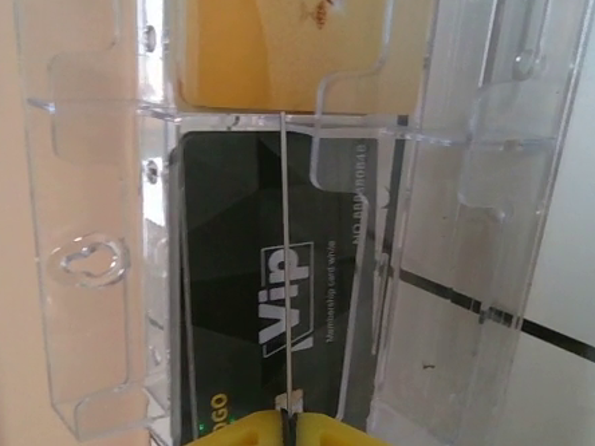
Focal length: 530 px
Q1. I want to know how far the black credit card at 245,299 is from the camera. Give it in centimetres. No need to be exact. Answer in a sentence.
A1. Measured from the camera, the black credit card at 245,299 is 13 centimetres away.

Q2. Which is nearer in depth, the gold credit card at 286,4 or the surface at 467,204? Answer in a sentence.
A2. From the camera's viewpoint, the closer of the gold credit card at 286,4 and the surface at 467,204 is the gold credit card at 286,4.

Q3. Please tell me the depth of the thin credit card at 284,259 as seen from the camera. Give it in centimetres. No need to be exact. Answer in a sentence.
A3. From the viewpoint of this photo, the thin credit card at 284,259 is 13 centimetres away.

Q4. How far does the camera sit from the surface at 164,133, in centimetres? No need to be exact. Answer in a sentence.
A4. From where the picture was taken, the surface at 164,133 is about 12 centimetres away.

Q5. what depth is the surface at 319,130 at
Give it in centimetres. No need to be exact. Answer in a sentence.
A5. Relative to the camera, the surface at 319,130 sits at a depth of 12 centimetres.

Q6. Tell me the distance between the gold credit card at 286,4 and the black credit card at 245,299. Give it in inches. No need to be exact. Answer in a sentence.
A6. The direct distance between the gold credit card at 286,4 and the black credit card at 245,299 works out to 3 inches.

